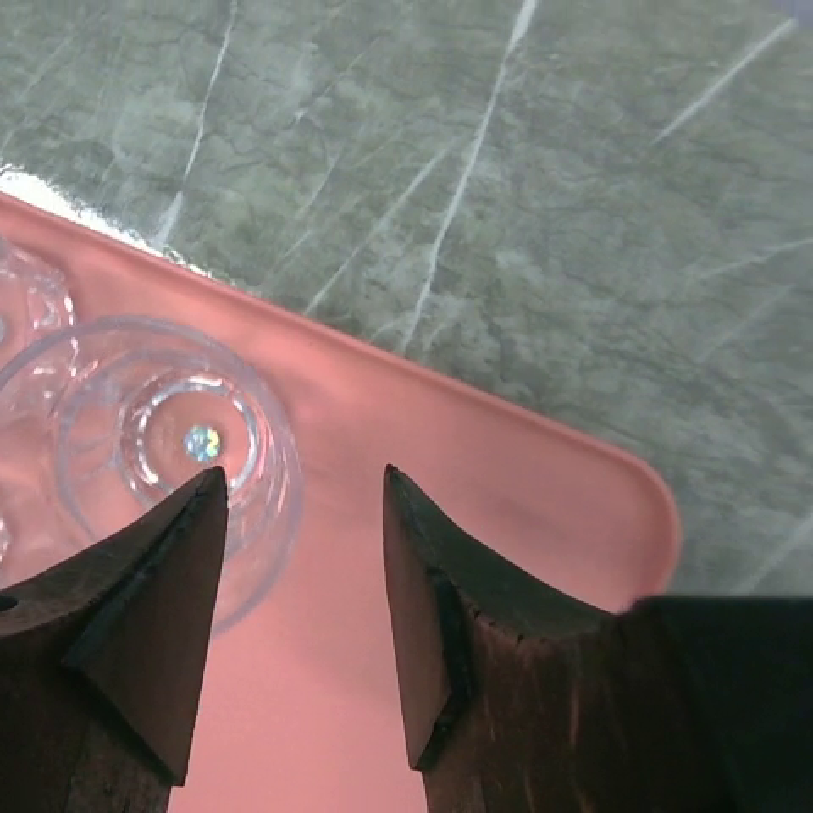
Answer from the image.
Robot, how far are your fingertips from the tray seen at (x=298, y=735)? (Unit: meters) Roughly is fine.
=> 0.16
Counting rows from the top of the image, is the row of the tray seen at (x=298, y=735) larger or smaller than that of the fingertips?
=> larger
